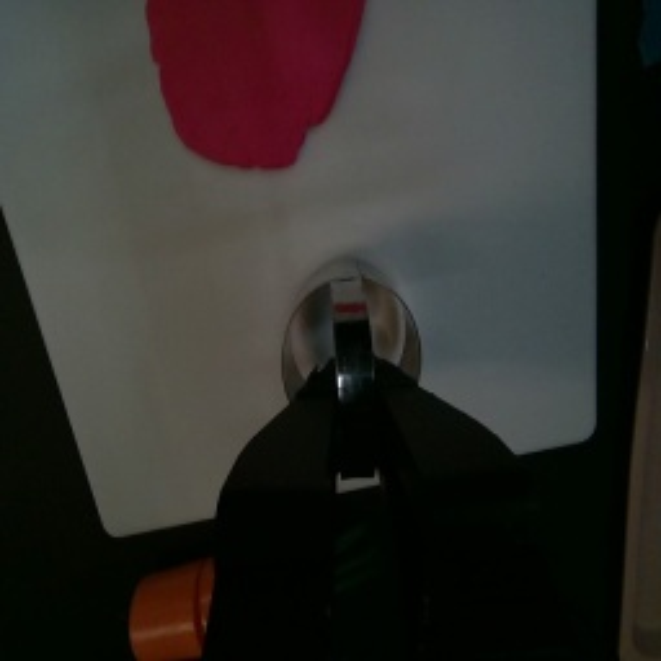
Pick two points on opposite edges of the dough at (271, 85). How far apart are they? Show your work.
Real size: about 8.2 cm
Opposite edges: (161, 85), (339, 85)
Size in the image = 339 - 161 = 178 px
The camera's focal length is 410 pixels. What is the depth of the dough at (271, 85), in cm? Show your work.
Depth = focal length * real size / size in the image = 410 * 8.2 / 178 = 18.9 cm
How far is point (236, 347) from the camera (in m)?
0.210
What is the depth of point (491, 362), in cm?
20.9
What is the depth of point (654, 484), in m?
0.217
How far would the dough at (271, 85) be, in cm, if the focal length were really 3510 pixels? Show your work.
Depth = focal length * real size / size in the image = 3510 * 8.2 / 178 = 161.7 cm
